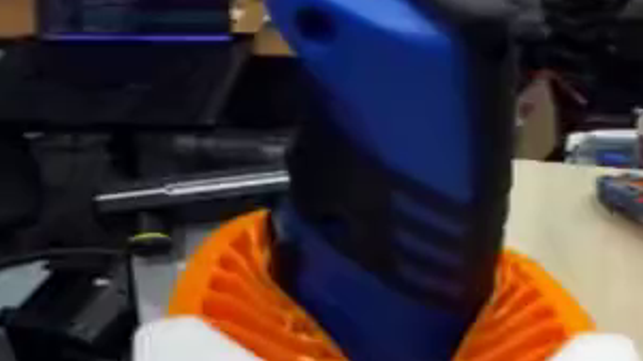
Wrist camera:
### checking depth order, the spot at pixel (x=571, y=265) or the spot at pixel (x=152, y=18) nearer the camera? Tell me briefly.
Should be the spot at pixel (x=571, y=265).

### Along the viewing direction, how far away is the spot at pixel (x=614, y=26)? Measure in m. Answer in a sentence.
It's 2.6 m away.

### Which is nearer to the camera, would you say: the spot at pixel (x=33, y=43) or the spot at pixel (x=552, y=39)? Tell me briefly.
Should be the spot at pixel (x=33, y=43).

### Give me the direct distance from the spot at pixel (x=69, y=193) to the spot at pixel (x=571, y=265). Measure in m. Answer in a sentence.
It's about 2.0 m.

### What's the camera depth reading for the spot at pixel (x=69, y=193)? Measure in m. Tell me briefly.
Maybe 2.4 m.

